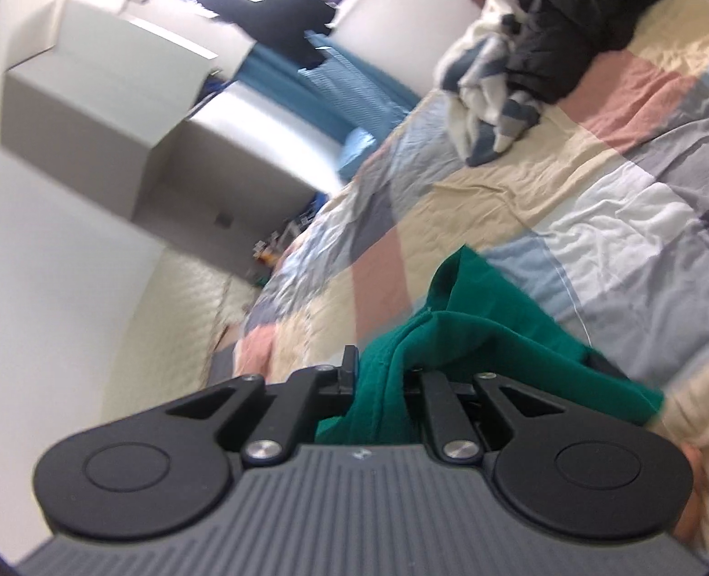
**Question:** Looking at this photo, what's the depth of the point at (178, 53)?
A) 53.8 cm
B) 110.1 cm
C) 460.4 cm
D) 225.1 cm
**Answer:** B

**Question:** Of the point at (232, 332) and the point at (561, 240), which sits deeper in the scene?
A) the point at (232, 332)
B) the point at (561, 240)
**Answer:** A

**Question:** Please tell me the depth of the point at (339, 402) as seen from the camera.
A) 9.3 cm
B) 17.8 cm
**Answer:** A

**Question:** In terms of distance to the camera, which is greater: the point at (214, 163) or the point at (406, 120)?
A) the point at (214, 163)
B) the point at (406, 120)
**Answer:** A

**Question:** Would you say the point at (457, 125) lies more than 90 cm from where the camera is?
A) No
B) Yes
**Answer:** A

